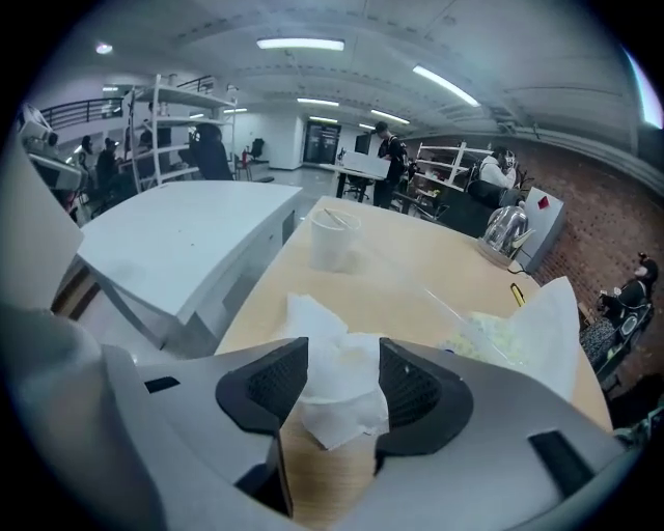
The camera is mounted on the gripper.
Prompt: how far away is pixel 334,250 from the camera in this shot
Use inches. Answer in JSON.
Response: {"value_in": 8.1}

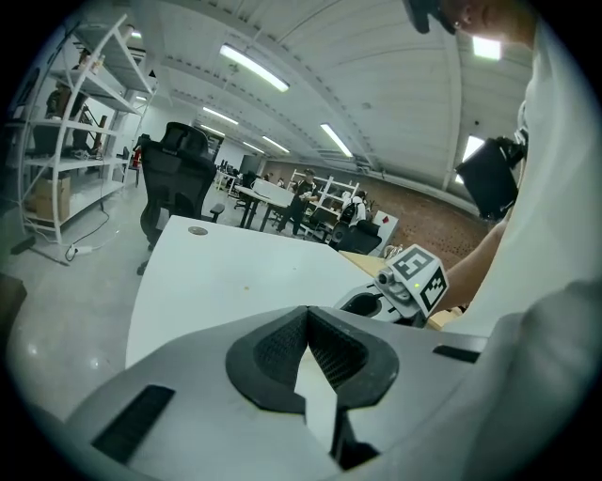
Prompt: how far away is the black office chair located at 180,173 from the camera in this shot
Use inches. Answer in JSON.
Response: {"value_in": 22.9}

